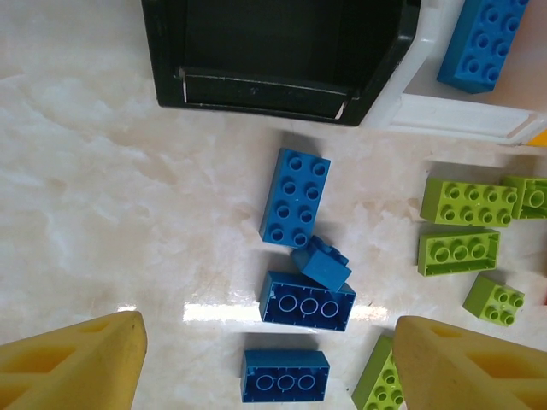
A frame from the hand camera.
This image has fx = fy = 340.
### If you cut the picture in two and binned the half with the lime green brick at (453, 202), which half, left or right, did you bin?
right

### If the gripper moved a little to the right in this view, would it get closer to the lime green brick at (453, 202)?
yes

